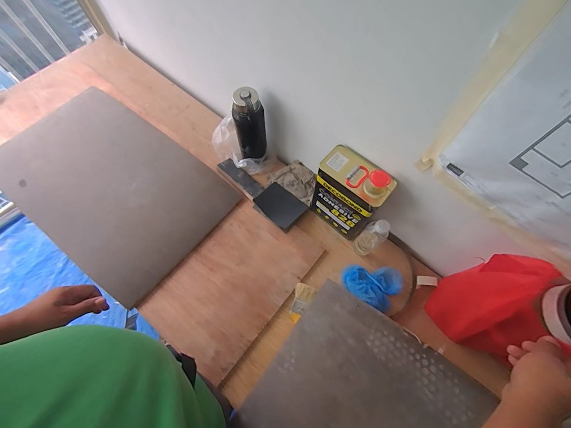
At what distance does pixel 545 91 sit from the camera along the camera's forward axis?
0.954ft

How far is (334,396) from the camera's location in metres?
0.587

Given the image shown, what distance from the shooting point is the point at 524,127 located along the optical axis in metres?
0.325

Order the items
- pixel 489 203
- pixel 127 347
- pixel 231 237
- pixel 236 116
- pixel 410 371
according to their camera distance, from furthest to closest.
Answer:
pixel 231 237 → pixel 236 116 → pixel 410 371 → pixel 489 203 → pixel 127 347

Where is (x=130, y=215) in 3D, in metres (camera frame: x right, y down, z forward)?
(-0.442, 0.004, 0.748)

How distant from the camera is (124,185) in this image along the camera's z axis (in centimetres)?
79.0

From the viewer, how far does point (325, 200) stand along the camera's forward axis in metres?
0.700

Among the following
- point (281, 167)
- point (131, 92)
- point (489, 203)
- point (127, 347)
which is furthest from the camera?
point (131, 92)

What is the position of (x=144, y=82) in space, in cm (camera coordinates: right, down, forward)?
(-57.2, -53.4, 105.8)

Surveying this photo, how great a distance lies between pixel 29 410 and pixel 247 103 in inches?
25.04

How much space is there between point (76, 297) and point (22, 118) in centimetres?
94.5

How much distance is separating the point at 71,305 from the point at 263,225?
470 millimetres

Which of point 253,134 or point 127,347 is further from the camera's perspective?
point 253,134

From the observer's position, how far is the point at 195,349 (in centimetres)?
66.6

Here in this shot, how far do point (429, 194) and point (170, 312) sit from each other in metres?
0.702

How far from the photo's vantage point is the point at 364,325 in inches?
25.12

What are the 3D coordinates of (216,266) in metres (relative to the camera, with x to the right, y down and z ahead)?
(-0.195, 0.147, 0.737)

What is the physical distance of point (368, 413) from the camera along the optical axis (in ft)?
1.844

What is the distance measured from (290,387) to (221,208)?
1.666ft

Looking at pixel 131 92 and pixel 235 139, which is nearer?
pixel 235 139

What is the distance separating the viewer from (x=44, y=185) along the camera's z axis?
784 millimetres

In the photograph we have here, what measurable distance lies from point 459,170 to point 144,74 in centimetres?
118.1
